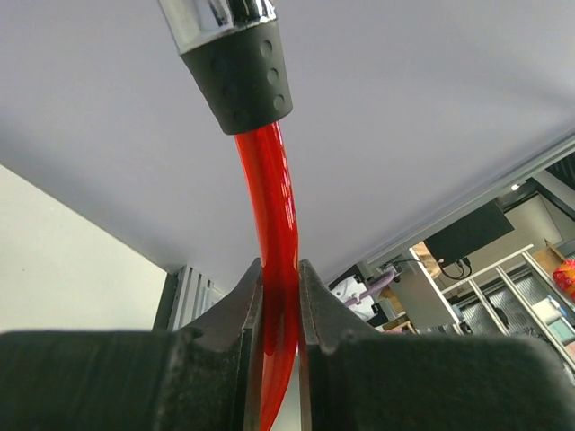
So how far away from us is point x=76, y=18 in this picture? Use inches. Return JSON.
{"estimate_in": 21.0}

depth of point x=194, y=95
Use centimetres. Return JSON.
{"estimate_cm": 62.1}

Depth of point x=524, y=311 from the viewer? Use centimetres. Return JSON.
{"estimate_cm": 367.1}

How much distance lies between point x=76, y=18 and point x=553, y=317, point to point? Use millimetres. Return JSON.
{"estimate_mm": 4388}

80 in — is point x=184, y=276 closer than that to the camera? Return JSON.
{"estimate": true}

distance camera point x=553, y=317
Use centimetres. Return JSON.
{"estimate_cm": 347.3}

